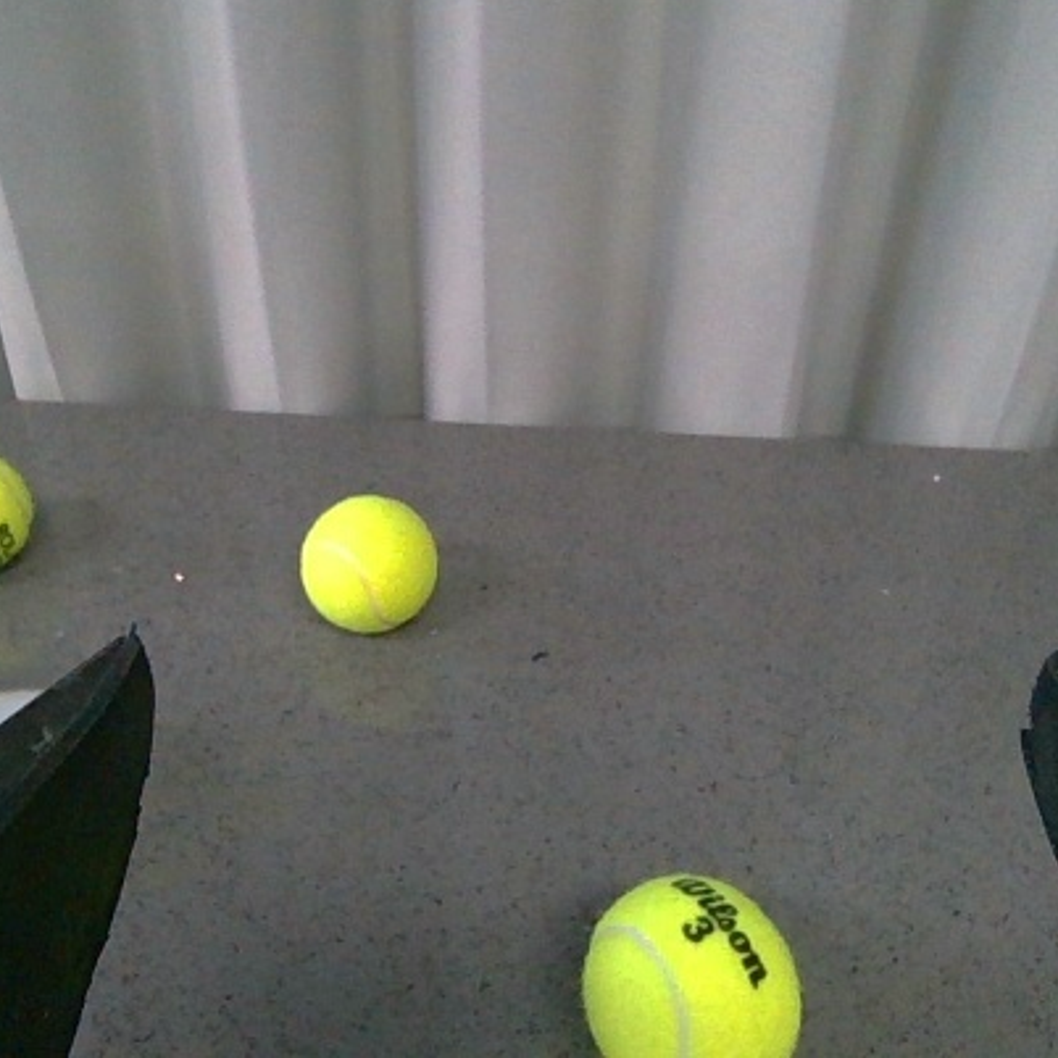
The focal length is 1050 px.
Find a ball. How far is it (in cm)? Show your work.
Position in the image: (688, 977)
Opposite edges: (585, 965), (793, 965)
Apparent span = 793 - 585 = 208 px
Physical span ~ 6.3 cm
Depth = focal length * physical span / apparent span = 1050 * 6.3 / 208 = 31.8 cm
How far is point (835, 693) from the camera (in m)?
0.491
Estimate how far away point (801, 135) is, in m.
0.600
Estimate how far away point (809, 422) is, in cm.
73.0
